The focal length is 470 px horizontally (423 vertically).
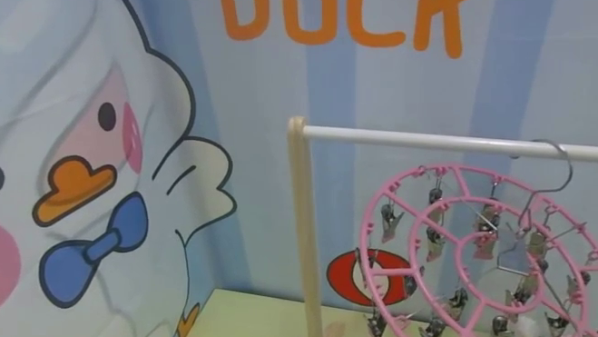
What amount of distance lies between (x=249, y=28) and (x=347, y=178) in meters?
0.23

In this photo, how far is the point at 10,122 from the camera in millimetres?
371

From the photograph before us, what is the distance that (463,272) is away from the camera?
430 mm

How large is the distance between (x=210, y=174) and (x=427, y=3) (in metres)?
0.37

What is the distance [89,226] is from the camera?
46.3cm

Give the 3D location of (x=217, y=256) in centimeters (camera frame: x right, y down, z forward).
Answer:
(-13.7, 16.3, 78.2)

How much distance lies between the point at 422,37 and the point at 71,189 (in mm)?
378

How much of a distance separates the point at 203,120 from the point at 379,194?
0.28m

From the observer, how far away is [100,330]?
496 millimetres

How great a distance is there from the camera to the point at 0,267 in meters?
0.37

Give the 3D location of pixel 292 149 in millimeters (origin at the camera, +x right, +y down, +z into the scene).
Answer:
(-6, -18, 413)

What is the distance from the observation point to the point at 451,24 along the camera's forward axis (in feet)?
1.56

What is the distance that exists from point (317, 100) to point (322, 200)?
0.15 metres

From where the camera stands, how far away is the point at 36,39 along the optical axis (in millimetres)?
376

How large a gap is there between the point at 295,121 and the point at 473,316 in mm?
245

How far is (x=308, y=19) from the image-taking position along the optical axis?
0.52 metres

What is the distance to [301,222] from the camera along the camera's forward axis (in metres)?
0.46

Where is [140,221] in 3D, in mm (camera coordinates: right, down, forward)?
(-181, 67, 537)
